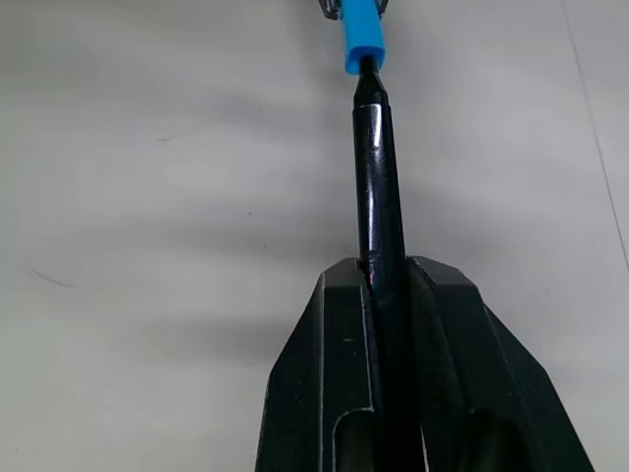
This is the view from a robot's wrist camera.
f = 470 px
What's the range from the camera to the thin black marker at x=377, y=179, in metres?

Around 0.099m

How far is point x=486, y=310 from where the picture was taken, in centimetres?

Around 7.0cm

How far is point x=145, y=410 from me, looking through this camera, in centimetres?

Around 15.2cm

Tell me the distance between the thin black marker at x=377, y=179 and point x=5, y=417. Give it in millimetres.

Around 132mm

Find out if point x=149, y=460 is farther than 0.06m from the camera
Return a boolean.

True

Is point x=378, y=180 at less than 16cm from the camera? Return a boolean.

True

